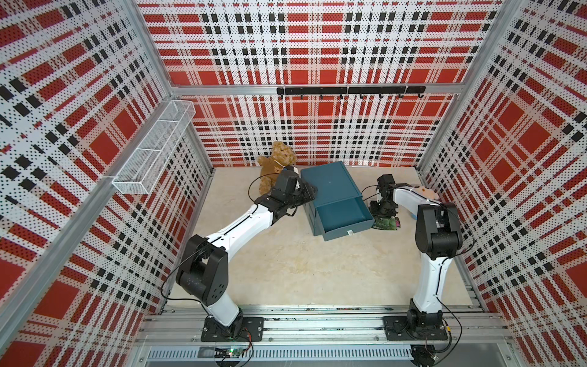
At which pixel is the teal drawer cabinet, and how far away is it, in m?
(338, 206), 0.811 m
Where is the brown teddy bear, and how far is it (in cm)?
(282, 155), 111.7 cm
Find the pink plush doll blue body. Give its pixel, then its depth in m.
(430, 194), 1.043 m
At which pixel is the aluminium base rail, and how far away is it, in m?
(352, 335), 0.741 m
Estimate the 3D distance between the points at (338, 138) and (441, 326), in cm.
87.7
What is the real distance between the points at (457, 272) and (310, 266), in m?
0.584
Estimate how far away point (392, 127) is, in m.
1.100
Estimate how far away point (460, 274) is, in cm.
88.8
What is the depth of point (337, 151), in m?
1.232
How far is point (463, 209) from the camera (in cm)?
96.0
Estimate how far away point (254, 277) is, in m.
0.862
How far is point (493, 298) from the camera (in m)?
0.809
